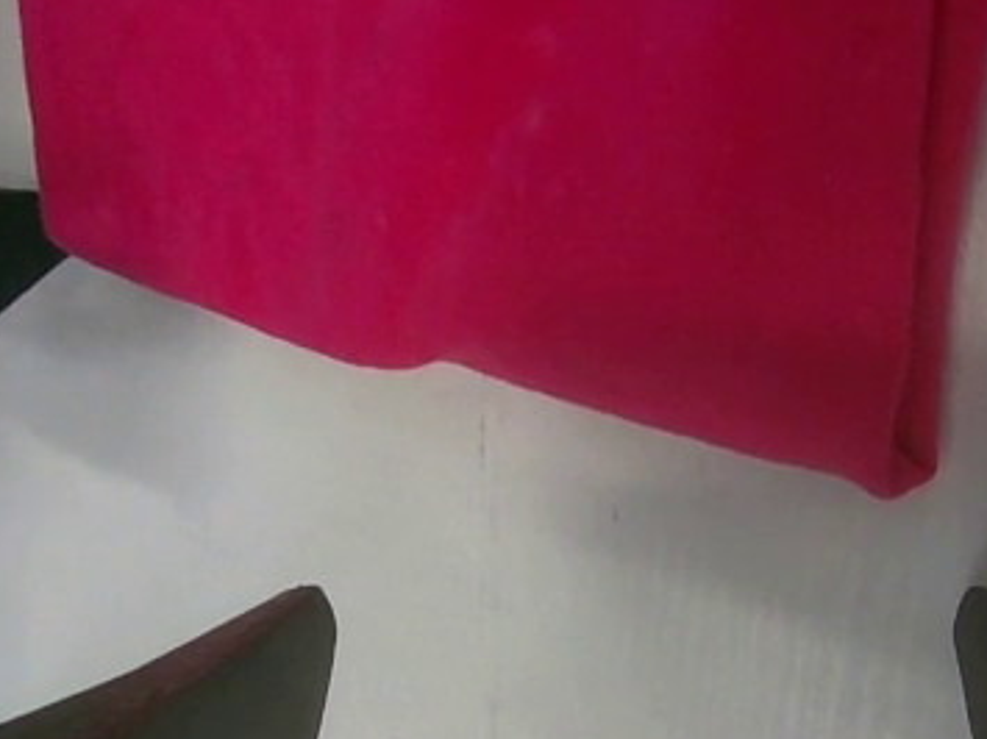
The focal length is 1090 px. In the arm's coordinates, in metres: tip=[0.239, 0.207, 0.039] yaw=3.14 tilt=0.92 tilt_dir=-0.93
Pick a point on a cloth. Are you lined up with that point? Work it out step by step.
Cloth: at (579, 106)
Going straight down, the gripper lands at: (769, 571)
Offset right in the image ≈ -0.029 m
Offset up in the image ≈ 0.073 m
Image right, in the arm's axes = (cos(yaw), sin(yaw)) = (cos(3.14), sin(3.14)) = (-1.000, 0.002)
Image up, in the arm's axes = (-sin(yaw), cos(yaw)) = (-0.002, -1.000)
Move = offset right × image right + offset up × image up = -0.029 × (-1.000, 0.002) + 0.073 × (-0.002, -1.000) = (0.029, -0.073) m
Target = tip + move = (0.239, 0.207) + (0.029, -0.073) = (0.268, 0.134) m
Distance to move = √(0.029² + (-0.073)²) = 0.079 m
Lined up (within 0.02 m)? 0.079 ≥ 0.02, so no
